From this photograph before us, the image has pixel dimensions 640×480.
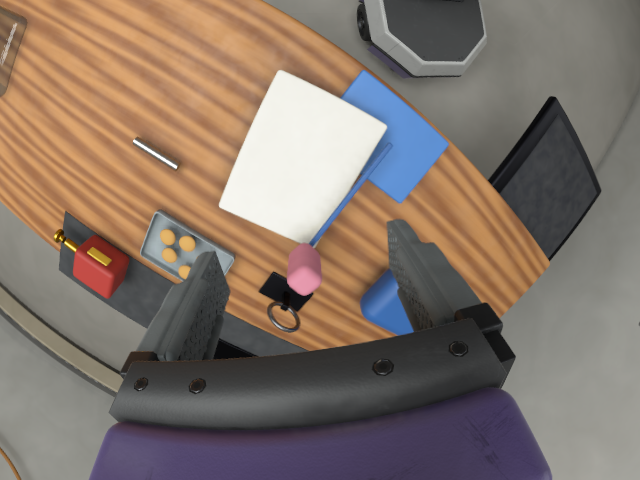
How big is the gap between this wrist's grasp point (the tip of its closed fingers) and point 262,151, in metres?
0.376

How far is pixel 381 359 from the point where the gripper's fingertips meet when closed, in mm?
98

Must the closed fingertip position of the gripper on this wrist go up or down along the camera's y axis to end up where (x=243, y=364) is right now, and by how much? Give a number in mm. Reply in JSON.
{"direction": "down", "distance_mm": 20}

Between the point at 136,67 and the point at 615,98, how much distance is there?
250.6cm

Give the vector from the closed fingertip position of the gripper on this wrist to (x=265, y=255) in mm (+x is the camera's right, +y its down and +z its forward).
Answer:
(-107, 23, 455)

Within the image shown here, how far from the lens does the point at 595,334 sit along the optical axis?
93.3cm

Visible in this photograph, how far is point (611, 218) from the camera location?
3.542 feet

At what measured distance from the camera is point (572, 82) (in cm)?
103.2

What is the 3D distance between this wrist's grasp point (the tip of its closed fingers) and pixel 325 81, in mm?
415

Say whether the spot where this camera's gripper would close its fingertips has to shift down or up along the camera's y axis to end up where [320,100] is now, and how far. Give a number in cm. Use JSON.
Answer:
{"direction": "up", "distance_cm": 23.9}

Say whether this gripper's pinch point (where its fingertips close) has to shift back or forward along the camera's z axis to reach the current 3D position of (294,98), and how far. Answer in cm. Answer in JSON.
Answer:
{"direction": "forward", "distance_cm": 28.2}

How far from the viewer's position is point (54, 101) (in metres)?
0.403

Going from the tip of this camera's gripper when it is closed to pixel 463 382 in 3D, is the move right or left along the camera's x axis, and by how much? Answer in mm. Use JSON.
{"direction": "right", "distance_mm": 38}

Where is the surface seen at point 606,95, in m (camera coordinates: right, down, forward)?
(1.861, -0.939, 1.037)

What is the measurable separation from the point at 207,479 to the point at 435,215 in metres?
0.614

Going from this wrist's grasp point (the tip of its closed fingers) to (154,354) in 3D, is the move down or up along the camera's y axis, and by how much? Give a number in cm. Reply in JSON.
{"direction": "down", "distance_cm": 2.8}

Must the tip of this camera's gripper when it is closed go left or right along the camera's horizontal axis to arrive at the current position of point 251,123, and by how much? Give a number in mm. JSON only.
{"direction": "left", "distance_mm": 114}

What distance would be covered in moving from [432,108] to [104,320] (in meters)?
2.463

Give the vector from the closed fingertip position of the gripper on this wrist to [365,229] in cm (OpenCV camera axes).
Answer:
(10.2, -3.2, 43.7)

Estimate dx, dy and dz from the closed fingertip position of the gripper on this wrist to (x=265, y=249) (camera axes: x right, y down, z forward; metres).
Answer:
(-0.106, 0.010, 0.448)
